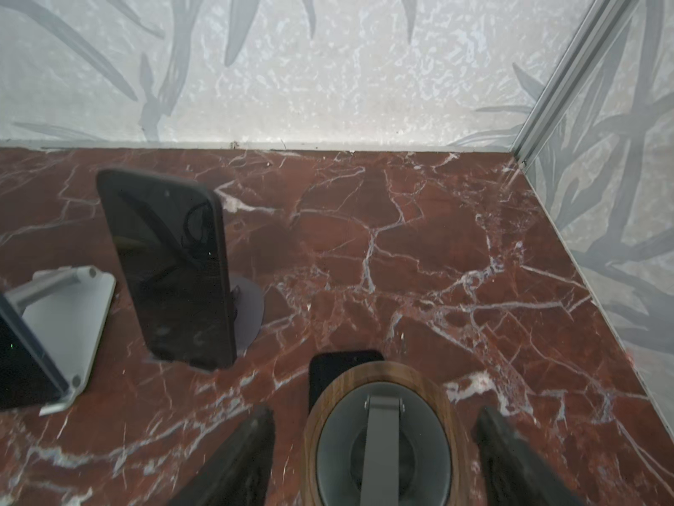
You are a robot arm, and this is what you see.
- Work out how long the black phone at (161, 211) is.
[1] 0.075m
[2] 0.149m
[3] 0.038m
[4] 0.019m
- [2]
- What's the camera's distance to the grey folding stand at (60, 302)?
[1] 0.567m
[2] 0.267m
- [2]
